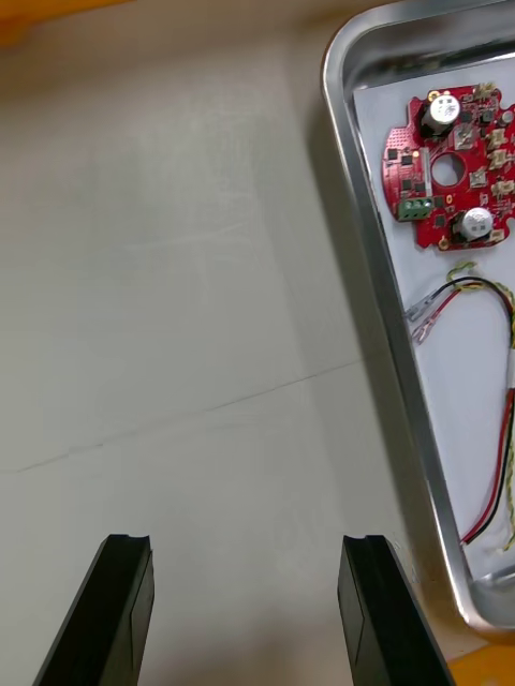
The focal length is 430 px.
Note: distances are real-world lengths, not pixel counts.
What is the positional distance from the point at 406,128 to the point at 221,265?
13.3 centimetres

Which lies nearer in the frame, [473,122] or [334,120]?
[334,120]

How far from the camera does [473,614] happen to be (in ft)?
0.718

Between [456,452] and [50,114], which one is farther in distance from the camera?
[456,452]

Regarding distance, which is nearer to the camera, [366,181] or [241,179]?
[366,181]

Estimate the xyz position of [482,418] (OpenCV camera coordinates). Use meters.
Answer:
(0.139, 0.045, 0.250)

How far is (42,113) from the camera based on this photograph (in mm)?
227

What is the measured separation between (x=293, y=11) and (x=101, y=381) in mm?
238

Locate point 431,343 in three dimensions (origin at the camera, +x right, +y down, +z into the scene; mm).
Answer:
(109, 1, 250)

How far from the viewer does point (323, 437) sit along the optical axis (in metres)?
0.246

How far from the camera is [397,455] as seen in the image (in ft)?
0.816

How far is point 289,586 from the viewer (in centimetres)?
24.2

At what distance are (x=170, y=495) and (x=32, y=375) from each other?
0.100 m

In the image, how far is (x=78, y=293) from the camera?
0.749 ft

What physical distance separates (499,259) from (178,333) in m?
0.194

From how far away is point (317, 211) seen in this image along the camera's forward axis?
0.800 ft

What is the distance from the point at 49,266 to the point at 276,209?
0.128m

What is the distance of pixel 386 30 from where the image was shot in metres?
0.219

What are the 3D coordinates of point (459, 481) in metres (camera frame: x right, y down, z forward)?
(0.125, 0.083, 0.249)

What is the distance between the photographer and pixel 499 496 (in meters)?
0.250

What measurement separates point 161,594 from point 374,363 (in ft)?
0.588
